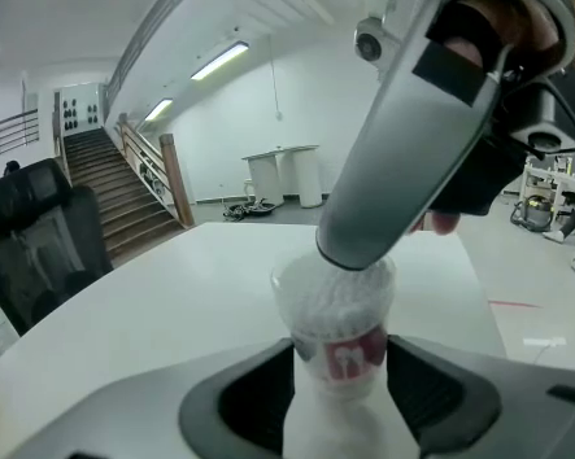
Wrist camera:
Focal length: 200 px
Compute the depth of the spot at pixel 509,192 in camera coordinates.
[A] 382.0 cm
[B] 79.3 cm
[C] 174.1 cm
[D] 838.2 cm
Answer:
C
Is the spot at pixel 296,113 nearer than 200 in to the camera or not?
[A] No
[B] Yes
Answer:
B
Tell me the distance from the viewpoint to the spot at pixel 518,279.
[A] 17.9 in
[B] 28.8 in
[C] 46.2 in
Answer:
B
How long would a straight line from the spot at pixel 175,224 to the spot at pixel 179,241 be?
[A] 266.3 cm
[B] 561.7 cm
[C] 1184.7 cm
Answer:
A
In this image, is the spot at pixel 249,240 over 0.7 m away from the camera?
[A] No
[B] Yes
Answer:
A
